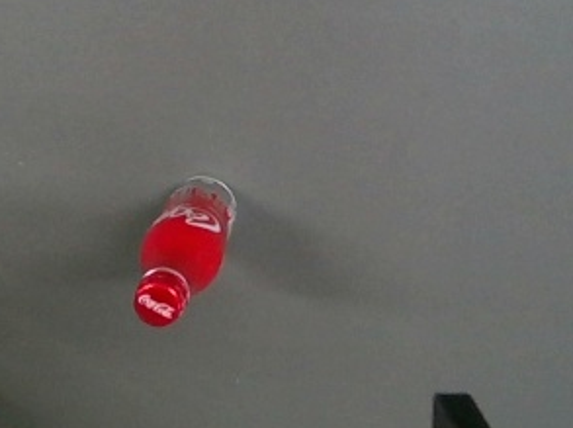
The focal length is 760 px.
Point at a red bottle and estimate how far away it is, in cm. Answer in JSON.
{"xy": [186, 239], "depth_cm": 46.6}
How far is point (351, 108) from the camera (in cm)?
57.7
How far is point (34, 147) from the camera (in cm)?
59.5
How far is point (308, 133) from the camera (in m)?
0.582
